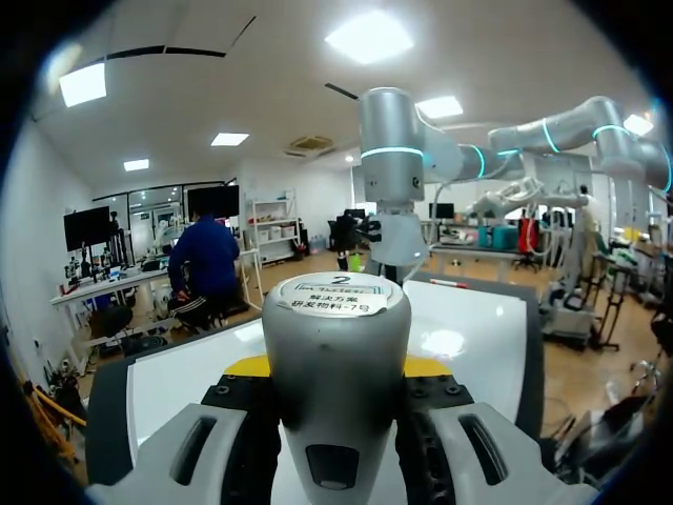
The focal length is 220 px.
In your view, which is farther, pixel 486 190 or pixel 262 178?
pixel 262 178

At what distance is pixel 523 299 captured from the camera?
0.50 metres

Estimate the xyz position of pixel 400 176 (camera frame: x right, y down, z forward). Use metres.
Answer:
(0.081, -0.118, 0.288)

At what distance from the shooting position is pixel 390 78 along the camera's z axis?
74.57 inches

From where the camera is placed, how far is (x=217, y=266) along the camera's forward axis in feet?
4.92

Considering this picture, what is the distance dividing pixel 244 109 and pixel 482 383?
11.408ft

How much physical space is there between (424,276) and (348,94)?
100.70 inches

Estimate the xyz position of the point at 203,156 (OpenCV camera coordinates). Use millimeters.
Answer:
(-2956, -2224, 3695)

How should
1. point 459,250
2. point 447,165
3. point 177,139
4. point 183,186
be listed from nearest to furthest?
point 447,165 < point 459,250 < point 177,139 < point 183,186

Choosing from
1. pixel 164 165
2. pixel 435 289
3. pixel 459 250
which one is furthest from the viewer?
pixel 164 165

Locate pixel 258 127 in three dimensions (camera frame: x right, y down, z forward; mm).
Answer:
(-1394, -2204, 3035)

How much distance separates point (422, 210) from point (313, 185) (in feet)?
9.43

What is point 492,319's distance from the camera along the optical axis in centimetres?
44.2

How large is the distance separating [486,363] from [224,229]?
1840 mm

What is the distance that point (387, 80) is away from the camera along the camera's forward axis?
1.95 meters

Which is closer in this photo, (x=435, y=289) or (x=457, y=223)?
(x=435, y=289)

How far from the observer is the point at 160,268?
1468 millimetres

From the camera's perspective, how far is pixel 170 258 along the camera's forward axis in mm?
1309

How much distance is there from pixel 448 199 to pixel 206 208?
4896 millimetres

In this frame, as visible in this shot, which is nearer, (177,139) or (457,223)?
(177,139)

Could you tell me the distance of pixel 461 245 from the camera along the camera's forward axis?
1551 millimetres

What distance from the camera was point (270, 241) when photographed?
190.75 inches

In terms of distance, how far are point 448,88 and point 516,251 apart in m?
2.24
